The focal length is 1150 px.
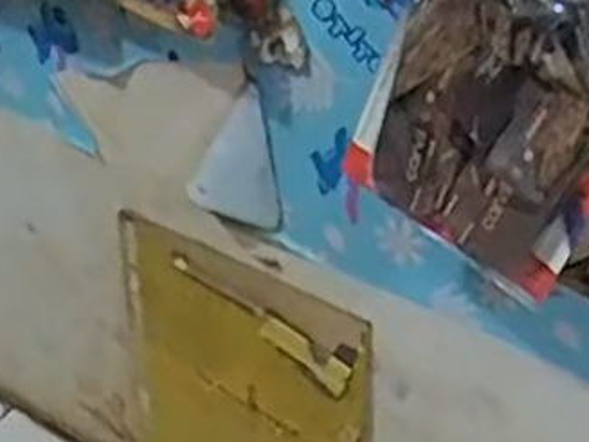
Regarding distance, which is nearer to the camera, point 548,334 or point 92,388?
point 548,334

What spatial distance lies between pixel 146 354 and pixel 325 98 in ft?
1.884

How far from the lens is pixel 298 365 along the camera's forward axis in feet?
4.768

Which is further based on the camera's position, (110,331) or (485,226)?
(110,331)

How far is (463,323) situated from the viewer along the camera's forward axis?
50.02 inches

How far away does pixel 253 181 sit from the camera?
1333mm

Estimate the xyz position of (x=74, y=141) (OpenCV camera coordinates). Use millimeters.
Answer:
(-293, -106, 1541)

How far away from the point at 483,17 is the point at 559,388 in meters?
0.490

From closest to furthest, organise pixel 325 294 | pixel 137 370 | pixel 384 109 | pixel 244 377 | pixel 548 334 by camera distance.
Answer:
pixel 384 109
pixel 548 334
pixel 325 294
pixel 244 377
pixel 137 370

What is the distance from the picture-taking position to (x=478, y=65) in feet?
3.013

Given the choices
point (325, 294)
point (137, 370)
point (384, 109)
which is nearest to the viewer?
point (384, 109)

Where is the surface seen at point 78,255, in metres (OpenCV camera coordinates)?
(-0.309, 0.049, 1.658)

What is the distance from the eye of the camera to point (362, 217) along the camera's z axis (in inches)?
50.21

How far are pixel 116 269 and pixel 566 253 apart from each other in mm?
828

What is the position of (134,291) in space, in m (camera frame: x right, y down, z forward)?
(-0.219, 0.096, 1.585)

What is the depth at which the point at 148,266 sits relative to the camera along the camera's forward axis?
1.531 m

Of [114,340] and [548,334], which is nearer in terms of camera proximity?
[548,334]

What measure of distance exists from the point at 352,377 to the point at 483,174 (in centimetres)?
52.2

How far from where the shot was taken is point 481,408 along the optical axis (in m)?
1.322

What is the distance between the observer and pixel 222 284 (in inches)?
57.35

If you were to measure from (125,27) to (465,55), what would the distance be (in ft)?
1.806

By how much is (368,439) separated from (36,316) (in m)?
0.618

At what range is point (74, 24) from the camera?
141.2 cm
